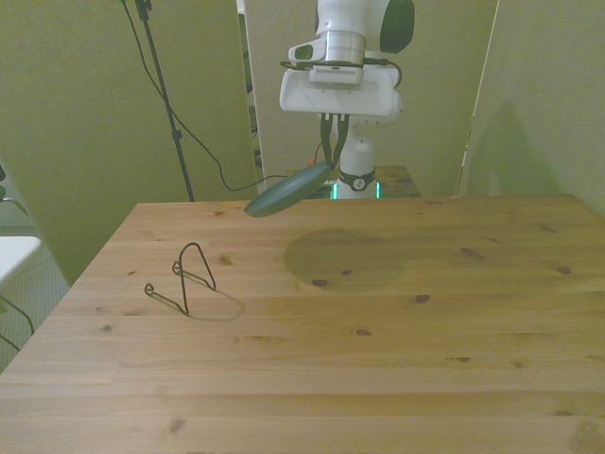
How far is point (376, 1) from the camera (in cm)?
65.3
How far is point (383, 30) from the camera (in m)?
0.661
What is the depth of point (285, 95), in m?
0.647
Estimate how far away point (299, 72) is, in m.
0.634
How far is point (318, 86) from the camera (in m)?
0.637
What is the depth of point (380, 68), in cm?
61.8
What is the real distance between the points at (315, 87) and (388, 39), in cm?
17.0
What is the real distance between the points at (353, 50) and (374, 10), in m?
0.118
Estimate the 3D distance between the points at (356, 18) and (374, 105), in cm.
13.9
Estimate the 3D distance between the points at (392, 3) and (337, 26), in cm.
13.7
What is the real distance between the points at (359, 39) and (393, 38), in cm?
10.1
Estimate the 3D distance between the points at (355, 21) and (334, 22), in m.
0.035
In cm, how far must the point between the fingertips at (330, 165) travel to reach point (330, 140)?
4.7
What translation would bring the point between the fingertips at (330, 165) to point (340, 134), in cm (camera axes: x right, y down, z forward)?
1.7, -5.2, -2.5
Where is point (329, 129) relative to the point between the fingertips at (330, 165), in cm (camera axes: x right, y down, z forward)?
-0.4, -6.2, -2.4
